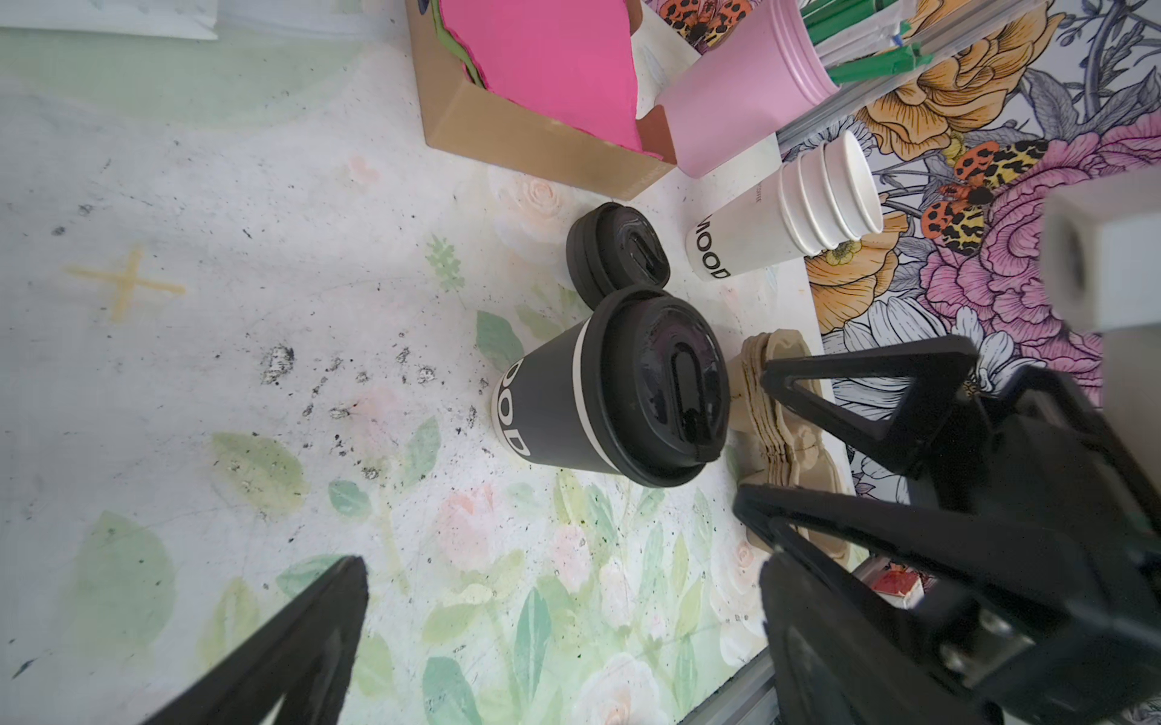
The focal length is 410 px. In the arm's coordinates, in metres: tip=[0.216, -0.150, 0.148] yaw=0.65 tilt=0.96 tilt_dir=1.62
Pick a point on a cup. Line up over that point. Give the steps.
Cup: at (546, 414)
Going straight down, the gripper lands at: (388, 523)
Error right in the picture ≈ 0.046 m
Error up in the picture ≈ 0.047 m
Picture right, in the arm's axes = (cos(yaw), sin(yaw)) = (cos(0.65), sin(0.65)) = (0.796, 0.605)
Picture up, in the arm's axes = (-sin(yaw), cos(yaw)) = (-0.605, 0.796)
Move = error right · picture right + error up · picture up = 0.046 · (0.796, 0.605) + 0.047 · (-0.605, 0.796) = (0.008, 0.065) m
New position = tip + move = (0.216, -0.150) + (0.008, 0.065) = (0.224, -0.085) m
Distance to move = √(0.008² + 0.065²) = 0.065 m
Lined up to begin with (within 0.02 m)? 0.065 ≥ 0.02, so no
